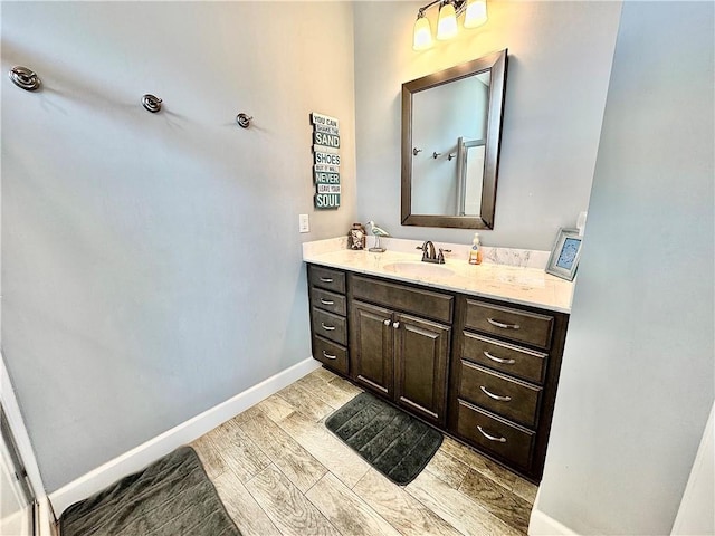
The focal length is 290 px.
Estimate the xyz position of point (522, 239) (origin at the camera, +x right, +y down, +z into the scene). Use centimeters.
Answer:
(94, -16, 165)

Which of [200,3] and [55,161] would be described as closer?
[55,161]

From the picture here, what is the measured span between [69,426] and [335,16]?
107 inches

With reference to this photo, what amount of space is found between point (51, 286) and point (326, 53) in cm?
200

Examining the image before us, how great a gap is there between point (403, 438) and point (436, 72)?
2160 mm

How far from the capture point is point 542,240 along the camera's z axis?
159 centimetres

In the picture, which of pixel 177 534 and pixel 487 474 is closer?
pixel 177 534

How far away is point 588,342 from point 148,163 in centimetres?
185

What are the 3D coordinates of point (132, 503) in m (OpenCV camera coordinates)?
(-0.98, 1.03, 1.27)

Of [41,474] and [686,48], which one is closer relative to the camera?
[686,48]

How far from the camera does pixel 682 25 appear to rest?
2.17ft

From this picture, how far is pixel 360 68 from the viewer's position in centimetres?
214

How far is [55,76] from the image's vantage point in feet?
3.52

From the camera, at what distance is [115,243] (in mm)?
1266

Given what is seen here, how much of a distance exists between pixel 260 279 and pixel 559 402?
1.58 m

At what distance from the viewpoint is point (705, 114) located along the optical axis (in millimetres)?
665

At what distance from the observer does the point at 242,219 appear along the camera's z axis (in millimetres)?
1672

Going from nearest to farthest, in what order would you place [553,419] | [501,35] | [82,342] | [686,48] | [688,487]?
[686,48] → [688,487] → [553,419] → [82,342] → [501,35]

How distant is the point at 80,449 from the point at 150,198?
115cm

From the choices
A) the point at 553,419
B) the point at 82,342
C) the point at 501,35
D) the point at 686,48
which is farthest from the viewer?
the point at 501,35

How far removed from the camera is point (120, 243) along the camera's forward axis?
128cm

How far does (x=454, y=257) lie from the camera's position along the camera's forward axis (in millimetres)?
1905

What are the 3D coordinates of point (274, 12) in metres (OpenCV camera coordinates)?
(-0.47, -1.45, 1.65)
